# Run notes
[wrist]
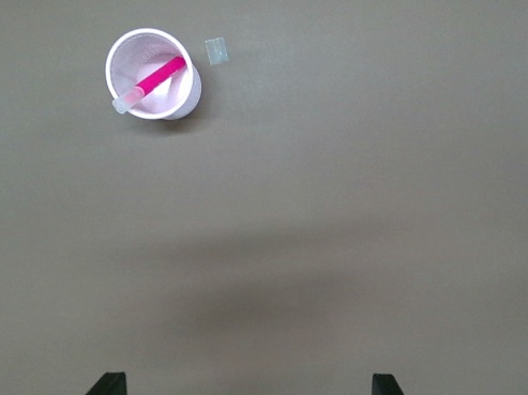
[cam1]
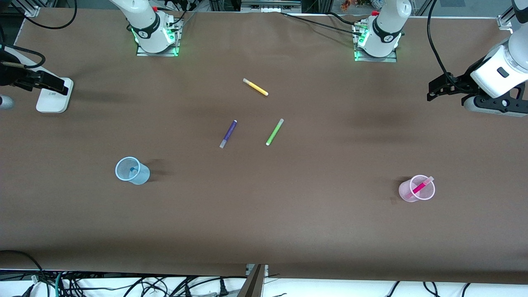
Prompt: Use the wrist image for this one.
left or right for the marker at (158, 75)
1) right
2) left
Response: 2)

